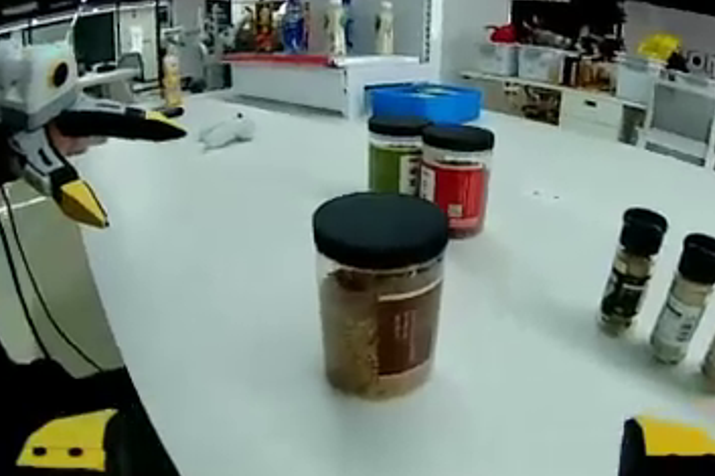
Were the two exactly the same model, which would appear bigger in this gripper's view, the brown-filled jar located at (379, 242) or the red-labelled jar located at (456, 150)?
the brown-filled jar

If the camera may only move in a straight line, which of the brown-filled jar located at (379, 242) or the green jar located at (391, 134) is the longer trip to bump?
the green jar

